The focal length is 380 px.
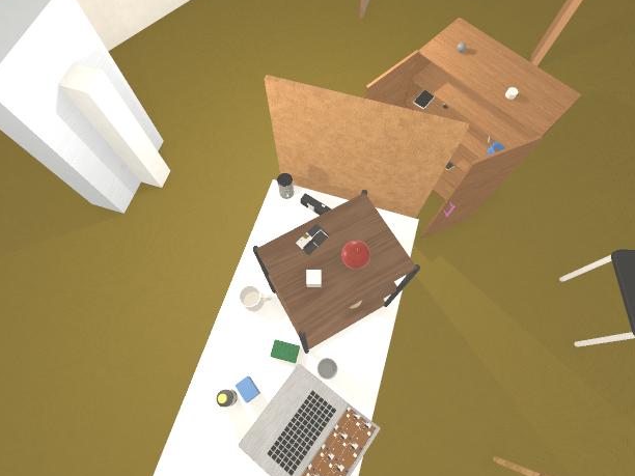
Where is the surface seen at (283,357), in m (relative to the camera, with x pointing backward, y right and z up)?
(-1.431, -0.128, -0.452)

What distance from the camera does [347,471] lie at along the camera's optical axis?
1.155 metres

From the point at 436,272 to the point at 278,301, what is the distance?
1185mm

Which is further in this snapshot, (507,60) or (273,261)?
(507,60)

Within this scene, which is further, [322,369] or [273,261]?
[322,369]

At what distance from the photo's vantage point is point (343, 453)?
1.221 meters

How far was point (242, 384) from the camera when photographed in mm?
1371

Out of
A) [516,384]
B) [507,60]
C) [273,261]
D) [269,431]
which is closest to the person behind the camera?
[273,261]

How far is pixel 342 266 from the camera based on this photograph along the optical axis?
1.062m

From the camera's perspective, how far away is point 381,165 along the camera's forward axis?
1569 mm

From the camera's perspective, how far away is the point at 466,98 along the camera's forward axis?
76.53 inches

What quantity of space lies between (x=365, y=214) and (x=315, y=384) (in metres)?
0.700

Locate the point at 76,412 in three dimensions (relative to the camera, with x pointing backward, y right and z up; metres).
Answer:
(-2.033, -1.309, -0.946)

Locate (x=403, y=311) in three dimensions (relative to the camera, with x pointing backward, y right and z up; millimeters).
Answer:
(-2238, 504, -435)

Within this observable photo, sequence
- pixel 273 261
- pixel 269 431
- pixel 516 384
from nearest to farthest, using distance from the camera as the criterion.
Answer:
pixel 273 261 < pixel 269 431 < pixel 516 384

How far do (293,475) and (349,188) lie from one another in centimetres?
120.2

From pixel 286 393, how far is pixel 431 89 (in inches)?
63.55

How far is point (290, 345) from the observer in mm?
1447

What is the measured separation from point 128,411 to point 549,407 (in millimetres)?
2275

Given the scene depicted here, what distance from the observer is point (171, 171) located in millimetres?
2586

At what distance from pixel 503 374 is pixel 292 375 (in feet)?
4.403

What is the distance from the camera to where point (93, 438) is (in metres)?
1.988
